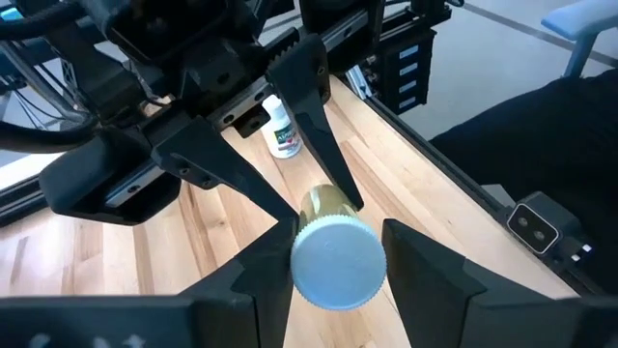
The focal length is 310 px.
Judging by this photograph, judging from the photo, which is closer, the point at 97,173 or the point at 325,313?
the point at 97,173

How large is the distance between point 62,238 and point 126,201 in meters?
0.413

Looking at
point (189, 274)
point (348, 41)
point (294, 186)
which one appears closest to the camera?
point (348, 41)

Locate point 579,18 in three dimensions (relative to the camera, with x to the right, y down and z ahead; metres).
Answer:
(0.560, -0.330, 0.648)

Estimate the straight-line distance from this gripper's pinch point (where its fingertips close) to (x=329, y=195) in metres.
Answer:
0.024

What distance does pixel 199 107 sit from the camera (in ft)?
0.505

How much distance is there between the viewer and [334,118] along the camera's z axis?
1.682ft

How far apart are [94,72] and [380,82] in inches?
19.88

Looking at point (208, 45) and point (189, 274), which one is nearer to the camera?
point (208, 45)

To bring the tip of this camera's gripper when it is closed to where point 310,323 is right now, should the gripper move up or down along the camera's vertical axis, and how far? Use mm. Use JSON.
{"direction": "down", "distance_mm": 131}

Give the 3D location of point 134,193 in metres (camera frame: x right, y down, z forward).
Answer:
(-0.095, 0.009, 0.167)

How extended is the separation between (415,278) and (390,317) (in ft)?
0.856

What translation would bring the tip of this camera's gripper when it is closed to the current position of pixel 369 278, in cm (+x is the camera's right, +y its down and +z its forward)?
(0.5, 0.8, -2.5)

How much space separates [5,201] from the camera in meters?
0.516

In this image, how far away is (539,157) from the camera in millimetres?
576

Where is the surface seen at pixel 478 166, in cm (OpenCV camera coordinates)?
(31.9, -2.0, 59.5)

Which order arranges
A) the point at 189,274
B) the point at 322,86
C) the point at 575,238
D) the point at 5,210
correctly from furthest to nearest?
1. the point at 5,210
2. the point at 189,274
3. the point at 575,238
4. the point at 322,86

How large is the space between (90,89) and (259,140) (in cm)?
24.6

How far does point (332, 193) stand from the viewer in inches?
5.35

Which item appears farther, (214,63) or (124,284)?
(124,284)

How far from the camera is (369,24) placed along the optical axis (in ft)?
0.575

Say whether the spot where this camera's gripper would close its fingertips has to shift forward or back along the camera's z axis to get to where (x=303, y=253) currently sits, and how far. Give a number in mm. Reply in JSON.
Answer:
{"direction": "back", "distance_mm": 25}

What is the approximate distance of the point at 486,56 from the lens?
1874 millimetres

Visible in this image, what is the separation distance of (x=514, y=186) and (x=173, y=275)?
0.570 meters

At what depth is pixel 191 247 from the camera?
1.333 feet

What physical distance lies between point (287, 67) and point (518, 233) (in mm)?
306

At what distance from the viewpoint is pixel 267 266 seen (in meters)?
0.072
